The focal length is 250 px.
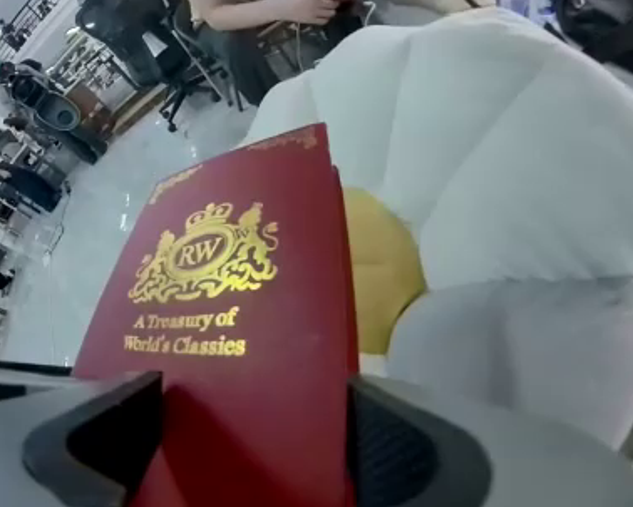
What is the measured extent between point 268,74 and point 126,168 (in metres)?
1.475

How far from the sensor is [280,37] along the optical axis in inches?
31.58

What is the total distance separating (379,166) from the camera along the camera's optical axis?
490 mm

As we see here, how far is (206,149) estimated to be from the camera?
3.812 ft

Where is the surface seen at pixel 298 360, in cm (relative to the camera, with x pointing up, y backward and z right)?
(-4.2, -9.7, -0.6)

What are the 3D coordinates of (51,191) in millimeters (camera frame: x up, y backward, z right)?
(702, -1798, -2896)

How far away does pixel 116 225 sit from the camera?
1.151 m

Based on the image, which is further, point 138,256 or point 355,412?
point 138,256

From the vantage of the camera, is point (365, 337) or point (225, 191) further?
point (365, 337)

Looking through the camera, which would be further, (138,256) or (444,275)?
(444,275)

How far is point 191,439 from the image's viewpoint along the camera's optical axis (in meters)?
0.085

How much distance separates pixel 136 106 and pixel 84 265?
175.0 centimetres

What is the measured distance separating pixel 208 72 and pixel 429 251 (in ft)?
4.523

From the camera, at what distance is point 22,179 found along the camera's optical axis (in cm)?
145.4

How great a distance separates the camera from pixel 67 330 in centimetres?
91.8

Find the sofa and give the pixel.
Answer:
(519, 184)

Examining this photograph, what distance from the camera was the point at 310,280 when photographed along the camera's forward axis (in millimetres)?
109

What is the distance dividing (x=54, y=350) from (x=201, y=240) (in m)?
1.665
